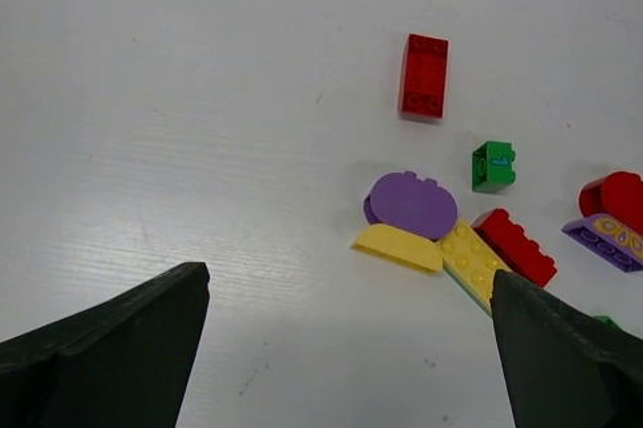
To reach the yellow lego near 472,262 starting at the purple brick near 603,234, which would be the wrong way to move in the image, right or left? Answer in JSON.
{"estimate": "right"}
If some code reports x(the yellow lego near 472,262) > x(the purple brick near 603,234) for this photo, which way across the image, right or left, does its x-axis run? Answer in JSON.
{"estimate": "left"}
